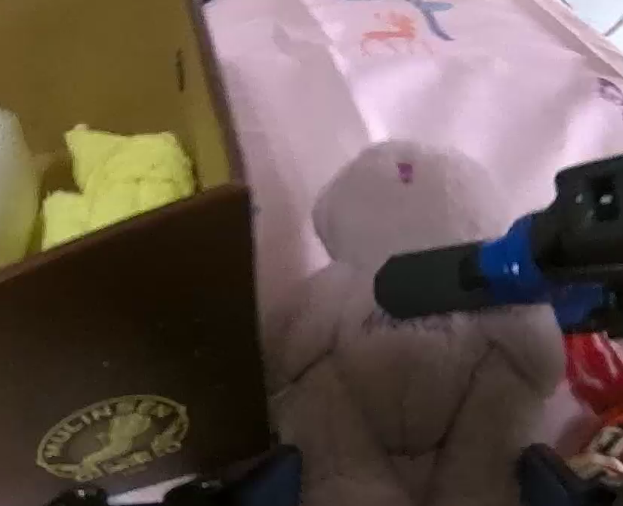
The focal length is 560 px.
| distance to the pale pink plush bear at pixel (411, 337) minus distance to the surface at (21, 429) (mm) | 41 |
| depth reading for the yellow cloth at pixel (124, 179) (mm) | 219 |
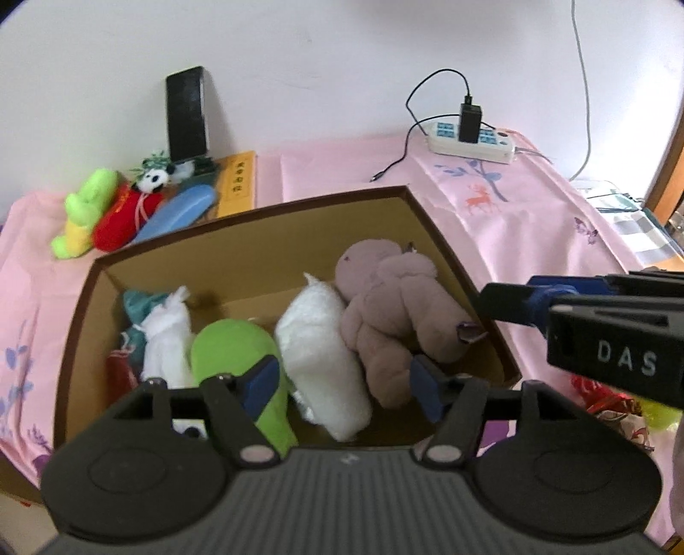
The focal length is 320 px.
| depth reading for the yellow book at pixel (240, 184) (mm) | 487 |
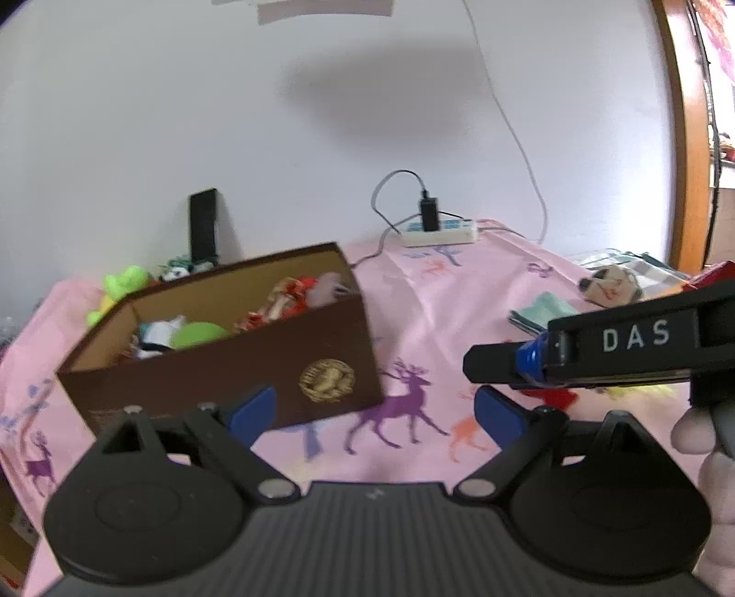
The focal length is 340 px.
| depth reading for the brown cardboard box at pixel (221, 368) (mm) | 248 |
